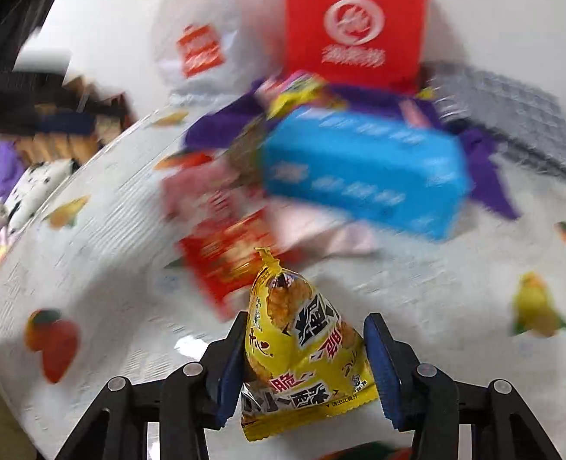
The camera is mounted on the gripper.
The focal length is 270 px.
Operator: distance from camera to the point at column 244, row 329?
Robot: 9.8 cm
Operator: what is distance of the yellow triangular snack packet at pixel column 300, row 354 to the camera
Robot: 8.7 cm
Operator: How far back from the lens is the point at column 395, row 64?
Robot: 34.9 cm
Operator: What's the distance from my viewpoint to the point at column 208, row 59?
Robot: 40.1 cm
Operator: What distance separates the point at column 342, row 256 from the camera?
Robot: 18.1 cm
